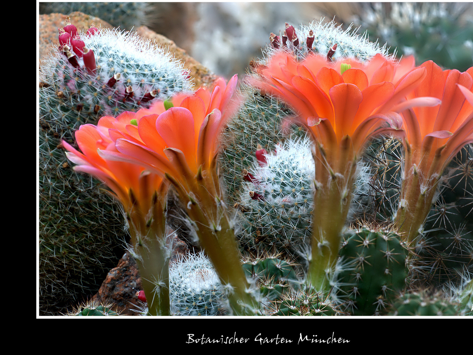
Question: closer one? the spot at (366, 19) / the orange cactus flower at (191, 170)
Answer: the orange cactus flower at (191, 170)

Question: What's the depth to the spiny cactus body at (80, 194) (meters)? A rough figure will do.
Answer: ~0.26 m

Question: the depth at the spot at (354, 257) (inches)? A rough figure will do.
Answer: ~8 in

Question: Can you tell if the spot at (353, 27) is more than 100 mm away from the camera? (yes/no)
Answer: yes

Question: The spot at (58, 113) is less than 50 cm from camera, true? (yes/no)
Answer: yes

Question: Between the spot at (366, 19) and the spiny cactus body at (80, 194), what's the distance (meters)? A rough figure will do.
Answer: ~0.16 m

